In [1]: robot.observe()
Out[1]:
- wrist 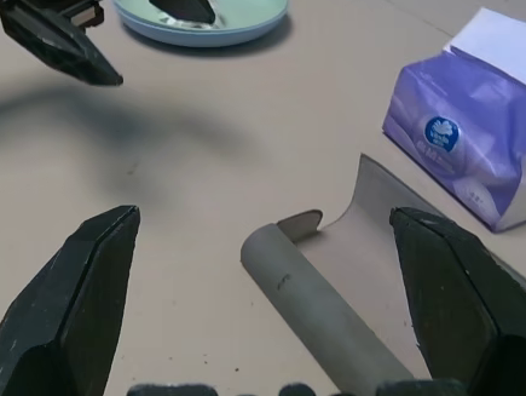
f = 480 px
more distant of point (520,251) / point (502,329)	Point (520,251).
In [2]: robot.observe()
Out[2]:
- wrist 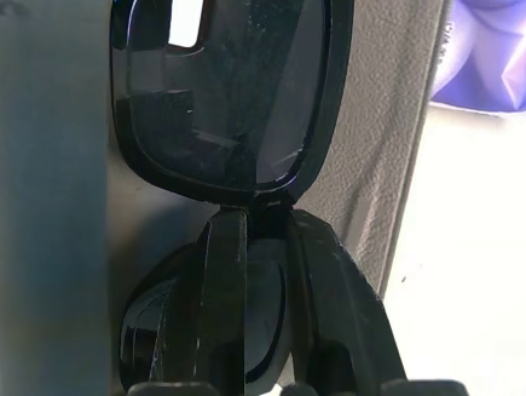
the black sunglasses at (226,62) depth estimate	105 millimeters.
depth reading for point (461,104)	168 millimeters.
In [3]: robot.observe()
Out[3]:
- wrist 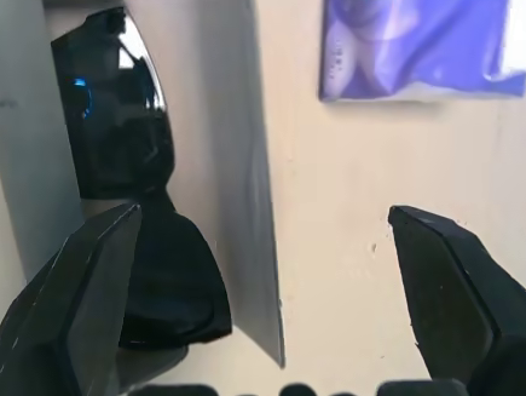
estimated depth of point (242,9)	158 millimeters.
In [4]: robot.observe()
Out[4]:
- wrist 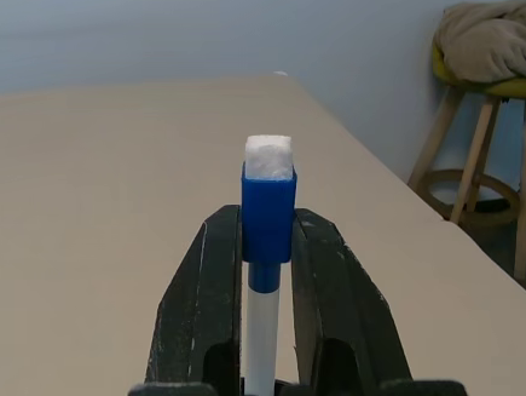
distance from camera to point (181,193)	554 millimeters.
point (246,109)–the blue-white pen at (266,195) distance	699 millimeters.
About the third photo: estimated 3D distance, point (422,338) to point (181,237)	100 millimeters.
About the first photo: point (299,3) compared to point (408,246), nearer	Point (408,246).
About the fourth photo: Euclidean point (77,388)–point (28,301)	111 millimeters.
